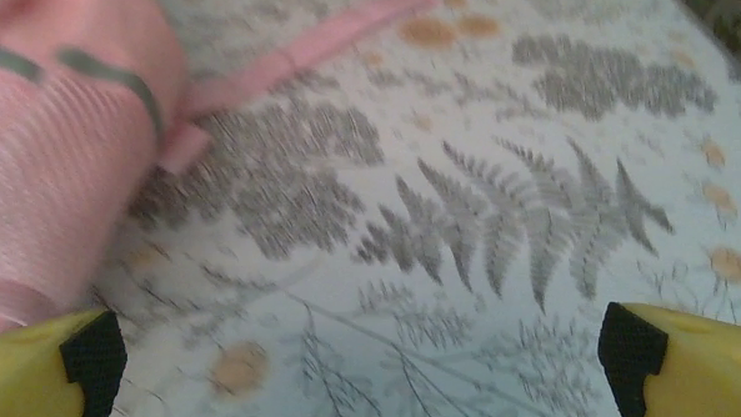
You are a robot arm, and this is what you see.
Query: Sideways distance, fingertips to the student bag at [41, 122], in m? No need to be exact.
Result: left 0.10
Query: How far in front of the end effector tip, along its axis, is the student bag at [41, 122], in m? No need to be exact. Just the number.
Result: 0.07
